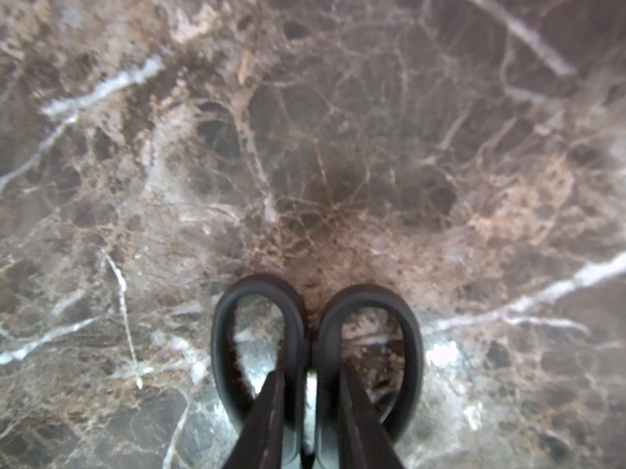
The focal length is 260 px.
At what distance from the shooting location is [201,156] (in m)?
0.087

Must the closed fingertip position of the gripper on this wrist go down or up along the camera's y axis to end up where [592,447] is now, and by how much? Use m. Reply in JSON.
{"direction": "down", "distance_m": 0.020}

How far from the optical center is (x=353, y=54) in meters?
0.079

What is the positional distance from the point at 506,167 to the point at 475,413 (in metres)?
0.081

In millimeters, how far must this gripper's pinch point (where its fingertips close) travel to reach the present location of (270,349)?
17

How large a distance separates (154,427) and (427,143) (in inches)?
5.73

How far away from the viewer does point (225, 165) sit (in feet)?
0.287

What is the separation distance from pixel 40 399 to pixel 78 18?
14.1cm

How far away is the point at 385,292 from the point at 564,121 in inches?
2.75

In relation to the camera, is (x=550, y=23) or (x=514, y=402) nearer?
(x=550, y=23)

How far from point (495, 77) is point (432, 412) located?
0.346 feet

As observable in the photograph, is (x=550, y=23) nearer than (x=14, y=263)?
Yes

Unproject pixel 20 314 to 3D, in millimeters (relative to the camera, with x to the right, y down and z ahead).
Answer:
(-119, 30, 103)

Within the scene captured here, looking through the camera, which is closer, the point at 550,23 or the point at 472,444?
the point at 550,23

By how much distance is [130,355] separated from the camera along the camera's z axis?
10.3 cm

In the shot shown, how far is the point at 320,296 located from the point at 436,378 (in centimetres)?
5.0

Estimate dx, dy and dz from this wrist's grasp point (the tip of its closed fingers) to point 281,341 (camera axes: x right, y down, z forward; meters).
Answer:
(-0.009, -0.014, 0.002)

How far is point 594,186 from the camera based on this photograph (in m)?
0.081

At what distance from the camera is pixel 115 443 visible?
0.111m

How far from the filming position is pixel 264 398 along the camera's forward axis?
0.259 feet

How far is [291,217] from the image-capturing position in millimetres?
89

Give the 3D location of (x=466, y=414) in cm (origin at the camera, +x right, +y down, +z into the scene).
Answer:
(5.5, 6.1, 9.7)

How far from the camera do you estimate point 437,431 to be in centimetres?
9.9

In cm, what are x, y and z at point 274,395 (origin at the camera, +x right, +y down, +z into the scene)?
(-1.2, 4.6, 8.0)

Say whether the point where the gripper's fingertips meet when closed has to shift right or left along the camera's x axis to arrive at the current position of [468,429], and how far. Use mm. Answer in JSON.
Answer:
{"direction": "right", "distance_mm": 59}
